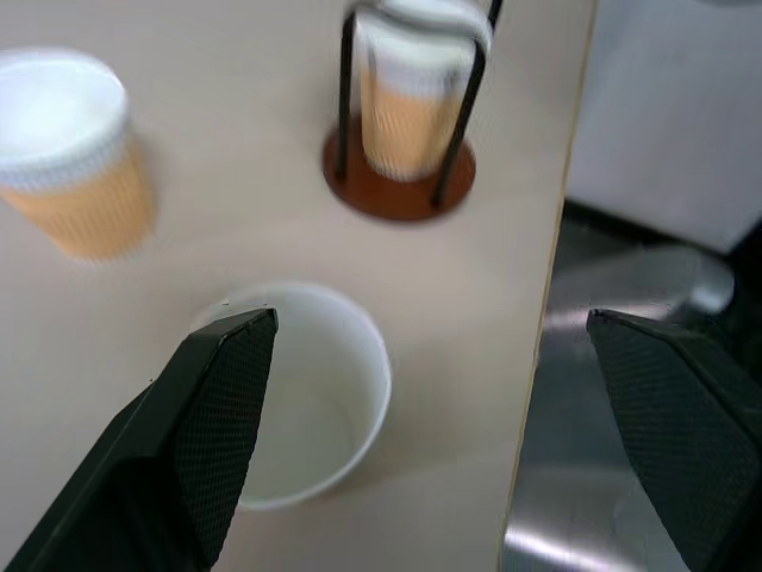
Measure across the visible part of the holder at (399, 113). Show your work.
True size ≈ 7.1 cm
Opposite edges: (340, 104), (465, 125)
Size in pixels = √((465 − 340)² + (125 − 104)²) = 127 px
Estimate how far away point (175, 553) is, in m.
0.06
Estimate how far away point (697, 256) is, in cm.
42.8
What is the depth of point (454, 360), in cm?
27.3
